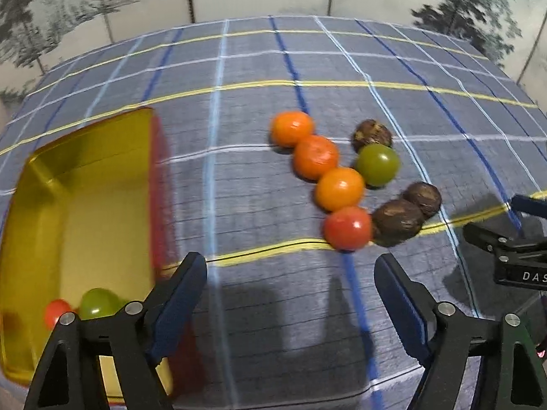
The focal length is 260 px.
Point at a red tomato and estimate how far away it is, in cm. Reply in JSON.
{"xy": [347, 228], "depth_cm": 16.7}
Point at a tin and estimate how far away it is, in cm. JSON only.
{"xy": [81, 196], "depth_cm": 19.9}
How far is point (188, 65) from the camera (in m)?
0.350
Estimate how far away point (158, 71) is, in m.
0.343
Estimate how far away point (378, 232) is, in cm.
17.7
